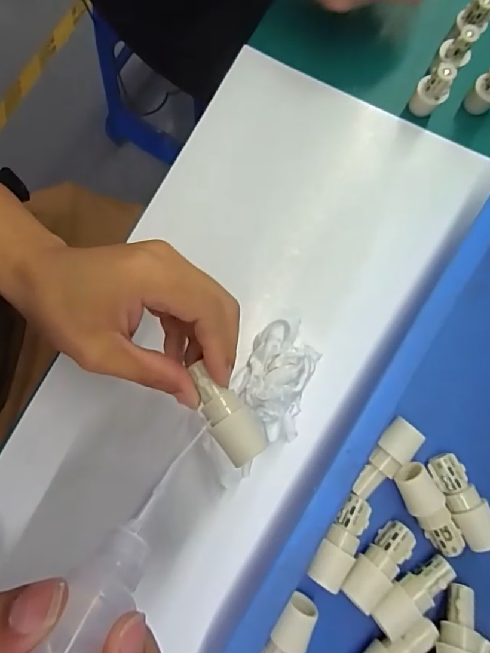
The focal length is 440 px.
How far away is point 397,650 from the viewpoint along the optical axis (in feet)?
0.909

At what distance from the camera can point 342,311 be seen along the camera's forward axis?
13.15 inches

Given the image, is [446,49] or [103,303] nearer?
[103,303]

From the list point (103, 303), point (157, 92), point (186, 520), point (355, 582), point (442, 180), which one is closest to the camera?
point (103, 303)

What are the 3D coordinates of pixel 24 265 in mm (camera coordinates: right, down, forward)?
(-115, -33, 222)

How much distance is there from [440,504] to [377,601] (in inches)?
2.60

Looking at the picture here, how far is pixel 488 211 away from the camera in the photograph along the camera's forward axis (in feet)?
0.956

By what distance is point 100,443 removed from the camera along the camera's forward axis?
0.308 m

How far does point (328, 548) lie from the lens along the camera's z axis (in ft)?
0.906

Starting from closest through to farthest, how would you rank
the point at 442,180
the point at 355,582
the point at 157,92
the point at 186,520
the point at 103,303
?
the point at 103,303 → the point at 355,582 → the point at 186,520 → the point at 442,180 → the point at 157,92

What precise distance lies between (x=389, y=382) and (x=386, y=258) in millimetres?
105

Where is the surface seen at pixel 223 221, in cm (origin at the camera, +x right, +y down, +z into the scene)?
(-2.0, -9.2, 36.9)

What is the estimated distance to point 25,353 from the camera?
0.457 meters

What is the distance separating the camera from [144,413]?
31.6 cm

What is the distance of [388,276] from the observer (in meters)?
0.333

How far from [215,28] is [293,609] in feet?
1.828

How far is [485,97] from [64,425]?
0.395 metres

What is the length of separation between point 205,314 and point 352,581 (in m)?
0.184

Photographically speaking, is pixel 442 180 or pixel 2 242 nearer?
pixel 2 242

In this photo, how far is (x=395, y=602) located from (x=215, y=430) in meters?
0.154

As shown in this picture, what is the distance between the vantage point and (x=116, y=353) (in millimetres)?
216

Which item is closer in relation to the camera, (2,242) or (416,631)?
(2,242)

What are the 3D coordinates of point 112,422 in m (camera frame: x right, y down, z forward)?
(-0.094, 0.064, 0.312)
